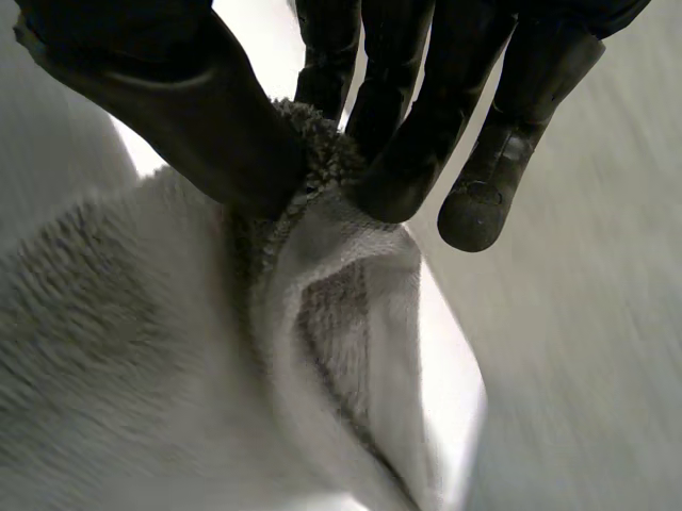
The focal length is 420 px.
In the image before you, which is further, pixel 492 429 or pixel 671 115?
pixel 492 429

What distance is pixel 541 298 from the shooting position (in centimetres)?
58.4

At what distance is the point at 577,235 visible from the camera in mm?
544

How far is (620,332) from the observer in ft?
1.81

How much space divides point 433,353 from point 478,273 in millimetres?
161

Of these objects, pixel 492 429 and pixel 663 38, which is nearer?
pixel 663 38

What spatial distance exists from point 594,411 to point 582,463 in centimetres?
9.2

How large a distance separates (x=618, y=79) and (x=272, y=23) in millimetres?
414

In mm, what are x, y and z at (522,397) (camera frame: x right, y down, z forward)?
(282, 222, 635)

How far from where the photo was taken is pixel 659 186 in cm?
48.9

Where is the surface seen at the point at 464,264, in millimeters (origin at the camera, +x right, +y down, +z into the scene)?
(186, 19, 617)

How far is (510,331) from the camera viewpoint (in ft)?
2.02

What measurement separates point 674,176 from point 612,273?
133 mm

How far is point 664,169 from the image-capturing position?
483 mm

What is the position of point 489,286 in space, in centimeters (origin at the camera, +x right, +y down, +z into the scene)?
(22.2, 5.1, 61.1)

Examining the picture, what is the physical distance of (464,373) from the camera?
586 mm

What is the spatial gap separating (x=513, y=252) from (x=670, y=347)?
0.23 meters

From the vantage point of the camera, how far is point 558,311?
579 millimetres

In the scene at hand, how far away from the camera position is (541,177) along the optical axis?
0.54 m

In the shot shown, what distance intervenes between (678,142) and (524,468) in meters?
0.52
